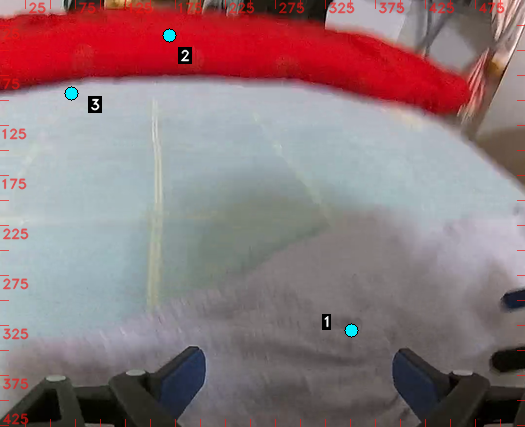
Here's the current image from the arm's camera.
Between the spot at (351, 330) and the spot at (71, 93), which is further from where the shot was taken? The more distant is the spot at (71, 93).
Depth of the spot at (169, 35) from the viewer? About 0.590 metres from the camera.
